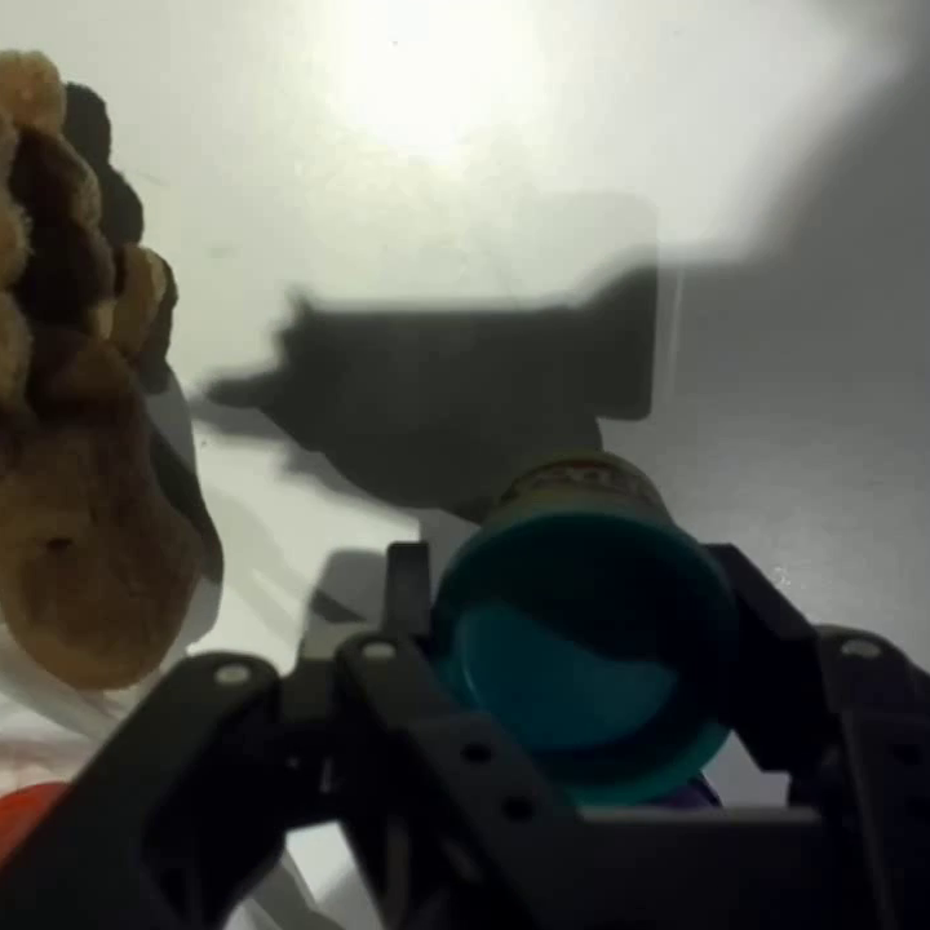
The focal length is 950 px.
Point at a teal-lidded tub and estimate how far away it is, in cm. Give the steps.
Location: (580, 633)
Endpoints: (478, 525), (726, 738)
Apparent size = sqrt((726 - 478)^2 + (738 - 525)^2) = 327 px
Real size: about 4.9 cm
Depth = focal length * real size / apparent size = 950 * 4.9 / 327 = 14.2 cm
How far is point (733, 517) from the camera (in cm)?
21.8
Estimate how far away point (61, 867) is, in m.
0.086
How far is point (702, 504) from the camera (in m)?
0.218
